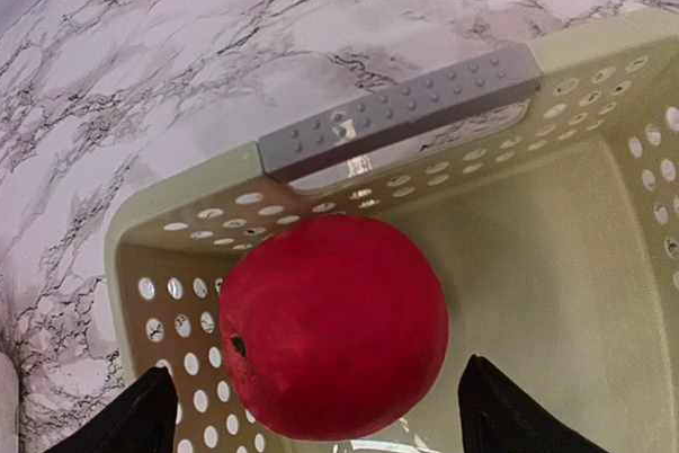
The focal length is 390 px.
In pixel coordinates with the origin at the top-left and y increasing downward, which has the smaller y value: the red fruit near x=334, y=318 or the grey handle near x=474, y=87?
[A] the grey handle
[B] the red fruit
A
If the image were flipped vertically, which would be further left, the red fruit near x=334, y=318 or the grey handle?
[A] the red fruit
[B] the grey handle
A
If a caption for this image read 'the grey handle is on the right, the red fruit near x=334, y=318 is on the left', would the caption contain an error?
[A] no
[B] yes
A
